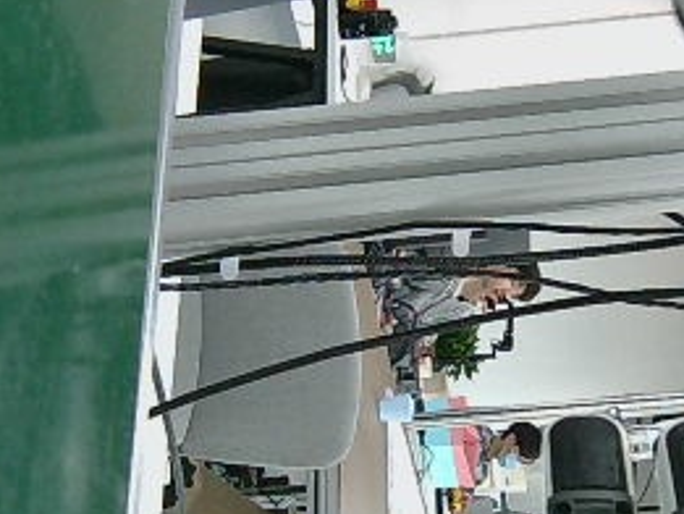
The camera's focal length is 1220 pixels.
Input: Camera-to-point (32, 478) range?
(1) 25.3 centimetres
(2) 53.9 centimetres
Output: 1
Input: What is the depth value of point (103, 103)?
(1) 55.4 centimetres
(2) 154.1 centimetres
(3) 92.4 centimetres
(4) 33.2 centimetres
Output: 4
Input: Not the pixel distance, the real one: how far is point (114, 95) from point (145, 373)?
(1) 13.9 centimetres
(2) 7.5 centimetres
Output: 2
Input: Roughly how far is point (103, 103) from point (601, 447) in the actual scene?
(1) 8.9 centimetres
(2) 16.8 centimetres
(3) 4.7 centimetres
(4) 31.7 centimetres
Output: 2
Input: Which is closer to the camera if you compare point (601, 447) and point (90, 103)?
(1) point (90, 103)
(2) point (601, 447)
Output: 2
